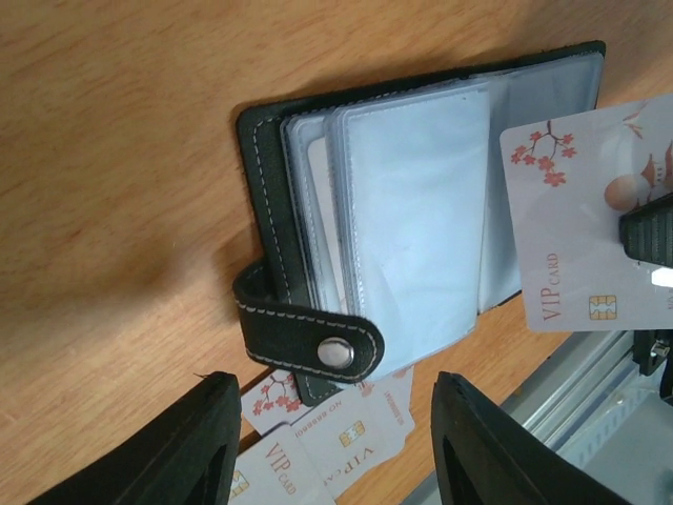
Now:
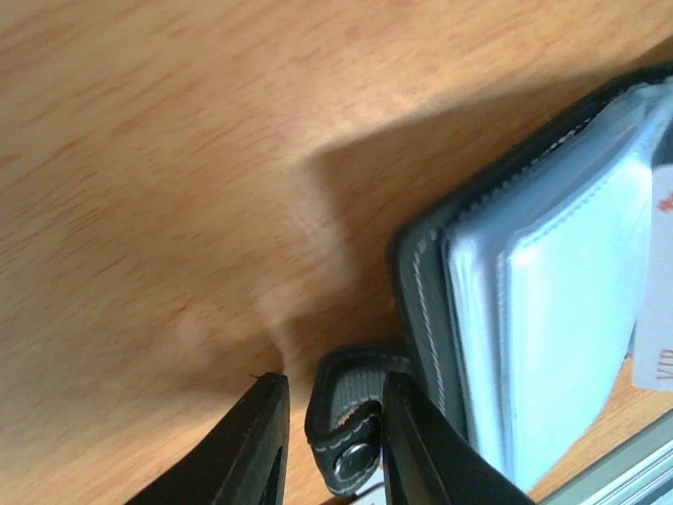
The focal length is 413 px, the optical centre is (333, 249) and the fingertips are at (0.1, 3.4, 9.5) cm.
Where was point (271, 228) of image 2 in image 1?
[150, 164]
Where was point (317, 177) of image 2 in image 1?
[183, 123]
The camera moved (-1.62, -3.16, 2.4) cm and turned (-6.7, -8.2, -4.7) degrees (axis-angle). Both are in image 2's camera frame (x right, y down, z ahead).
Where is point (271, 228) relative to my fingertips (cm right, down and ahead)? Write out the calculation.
Same point in image 1: (150, 164)
Lens distortion: small
Corrected for the turn = (150, 164) rotated by (6.7, 8.2, 4.7) degrees = (221, 106)
Parallax in y = 106 - 228 = -122 px
Pixels from centre = 106 - 249 = -143 px
Depth = (focal length * move down - pixels from centre * move ahead) / parallax = (413 * (-3.16) - (-143) * 2.4) / (-122) = (-1305.08 - (-343.2)) / (-122) = -961.88 / (-122) = 7.9 cm
Right of the camera = (x - centre x) * depth / focal length = (271 - 333) * 7.9 / 413 = -1.2 cm
Down from the camera = (y - centre y) * depth / focal length = (228 - 249) * 7.9 / 413 = -0.4 cm
Offset = (right, down, depth) - fingertips = (-1.2, -0.4, 7.9) - (0.1, 3.4, 9.5) = (-1.3, -3.8, -1.6) cm
Between the fingers? no
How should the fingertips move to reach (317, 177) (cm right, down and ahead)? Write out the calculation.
Same point in image 1: (183, 123)
Lens distortion: small
Corrected for the turn = (183, 123) rotated by (6.7, 8.2, 4.7) degrees = (255, 64)
Parallax in y = 64 - 177 = -113 px
Pixels from centre = 64 - 249 = -185 px
Depth = (focal length * move down - pixels from centre * move ahead) / parallax = (413 * (-3.16) - (-185) * 2.4) / (-113) = (-1305.08 - (-444)) / (-113) = -861.08 / (-113) = 7.6 cm
Right of the camera = (x - centre x) * depth / focal length = (317 - 333) * 7.6 / 413 = -0.3 cm
Down from the camera = (y - centre y) * depth / focal length = (177 - 249) * 7.6 / 413 = -1.3 cm
Offset = (right, down, depth) - fingertips = (-0.3, -1.3, 7.6) - (0.1, 3.4, 9.5) = (-0.4, -4.7, -1.9) cm
Between the fingers? no
